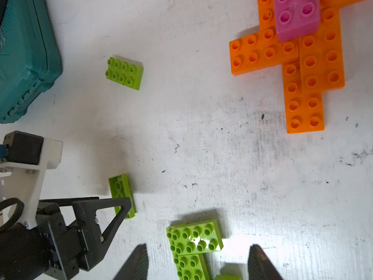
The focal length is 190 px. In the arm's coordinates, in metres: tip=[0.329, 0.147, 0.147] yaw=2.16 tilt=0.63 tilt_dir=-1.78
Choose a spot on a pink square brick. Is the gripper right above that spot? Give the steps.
Pink square brick: at (296, 9)
Going straight down, the gripper lands at: (256, 192)
Gap right in the picture ≈ 0.038 m
Gap up in the picture ≈ 0.157 m
Picture right, in the arm's axes = (cos(yaw), sin(yaw)) = (cos(2.16), sin(2.16)) = (-0.556, 0.831)
Picture up, in the arm's axes = (-sin(yaw), cos(yaw)) = (-0.831, -0.556)
Move = gap right * picture right + gap up * picture up = 0.038 * (-0.556, 0.831) + 0.157 * (-0.831, -0.556) = (-0.152, -0.056) m
New position = tip + move = (0.329, 0.147) + (-0.152, -0.056) = (0.177, 0.091) m
Distance to move = sqrt((-0.152)^2 + (-0.056)^2) = 0.162 m
Lined up (within 0.02 m)? 0.162 >= 0.02, so no
